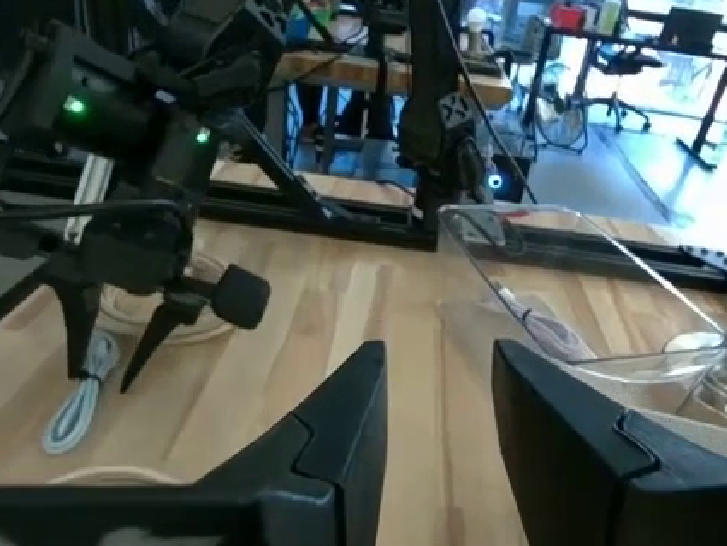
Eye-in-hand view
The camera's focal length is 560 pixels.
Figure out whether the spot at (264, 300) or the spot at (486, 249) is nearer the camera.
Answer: spot at (264, 300)
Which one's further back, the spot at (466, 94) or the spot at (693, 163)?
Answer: spot at (693, 163)
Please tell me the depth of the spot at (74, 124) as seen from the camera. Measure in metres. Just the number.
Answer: 0.333
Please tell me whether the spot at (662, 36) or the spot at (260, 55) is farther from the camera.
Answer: spot at (662, 36)
